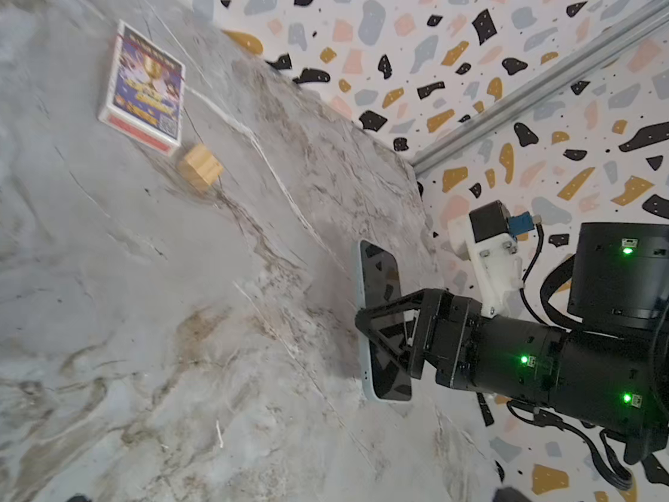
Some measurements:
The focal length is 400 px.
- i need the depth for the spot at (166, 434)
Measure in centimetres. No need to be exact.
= 24
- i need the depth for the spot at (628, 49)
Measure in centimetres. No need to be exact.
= 68
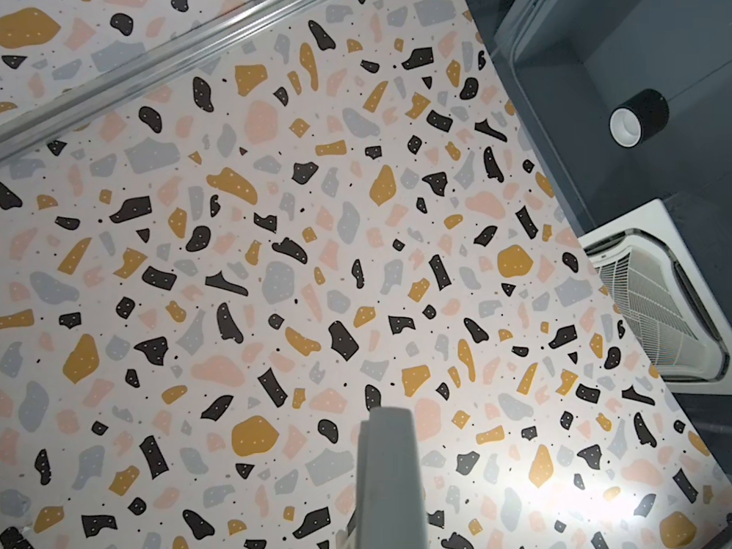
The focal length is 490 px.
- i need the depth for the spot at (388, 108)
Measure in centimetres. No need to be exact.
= 83
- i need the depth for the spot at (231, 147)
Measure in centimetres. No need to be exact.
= 78
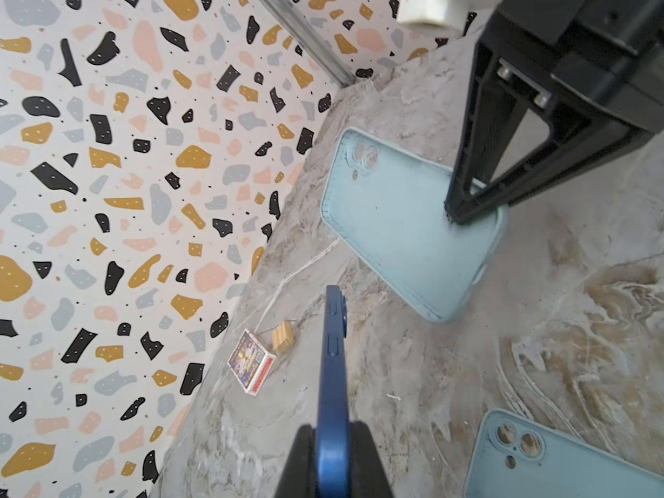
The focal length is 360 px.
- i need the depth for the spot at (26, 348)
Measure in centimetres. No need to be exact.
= 53
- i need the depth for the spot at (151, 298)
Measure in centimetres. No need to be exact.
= 63
